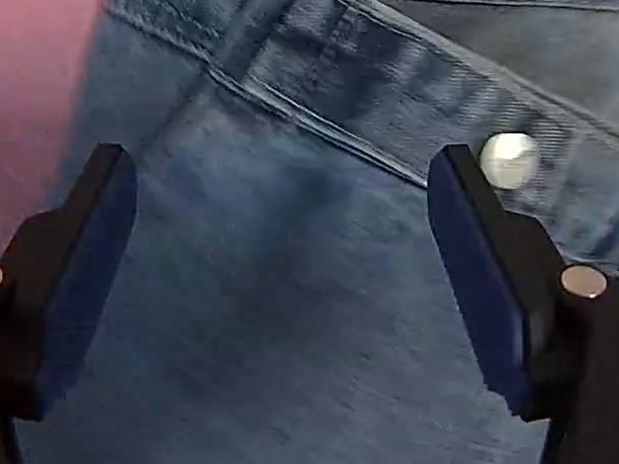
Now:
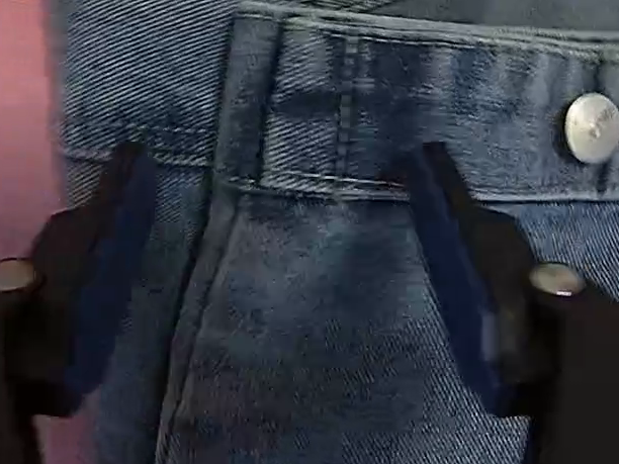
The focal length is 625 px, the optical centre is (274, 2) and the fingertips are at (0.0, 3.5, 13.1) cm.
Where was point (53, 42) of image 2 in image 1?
out of view
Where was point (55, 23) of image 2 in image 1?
out of view
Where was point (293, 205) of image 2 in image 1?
[257, 113]
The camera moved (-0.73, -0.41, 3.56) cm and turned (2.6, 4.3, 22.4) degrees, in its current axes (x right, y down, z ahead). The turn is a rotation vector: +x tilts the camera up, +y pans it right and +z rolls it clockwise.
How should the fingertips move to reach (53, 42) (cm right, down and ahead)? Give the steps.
In image 1: out of view, so can't triangulate
Depth: about 13.9 cm
Right of the camera: about -5.2 cm
Down from the camera: about 1.0 cm
From the fingertips = (right, down, depth) - fingertips = (-5.2, 1.0, 13.9) - (0.0, 3.5, 13.1) = (-5.2, -2.5, 0.8) cm
Between the fingers? no
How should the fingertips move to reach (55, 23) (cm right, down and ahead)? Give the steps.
In image 1: out of view, so can't triangulate
Depth: about 13.7 cm
Right of the camera: about -5.0 cm
Down from the camera: about 0.5 cm
From the fingertips = (right, down, depth) - fingertips = (-5.0, 0.5, 13.7) - (0.0, 3.5, 13.1) = (-5.0, -3.0, 0.6) cm
Between the fingers? no
